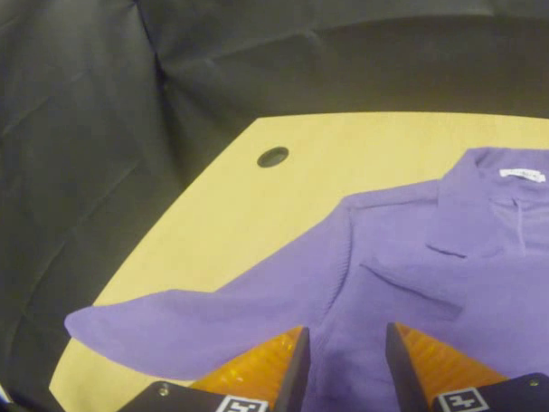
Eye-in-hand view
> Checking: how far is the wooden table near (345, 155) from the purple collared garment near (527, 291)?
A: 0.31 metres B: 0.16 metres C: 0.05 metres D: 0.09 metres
A
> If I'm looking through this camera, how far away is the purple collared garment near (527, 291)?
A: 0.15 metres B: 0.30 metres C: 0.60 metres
A
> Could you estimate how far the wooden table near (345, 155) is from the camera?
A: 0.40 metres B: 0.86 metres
A
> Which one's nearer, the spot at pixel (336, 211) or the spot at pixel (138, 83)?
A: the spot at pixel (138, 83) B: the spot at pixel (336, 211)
B
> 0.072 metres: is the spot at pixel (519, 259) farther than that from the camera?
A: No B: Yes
B
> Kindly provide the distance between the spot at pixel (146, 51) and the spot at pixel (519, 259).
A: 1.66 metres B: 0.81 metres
B
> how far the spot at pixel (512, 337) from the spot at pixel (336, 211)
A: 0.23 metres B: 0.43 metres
A
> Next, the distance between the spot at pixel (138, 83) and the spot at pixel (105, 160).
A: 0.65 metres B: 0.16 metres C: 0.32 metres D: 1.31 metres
C
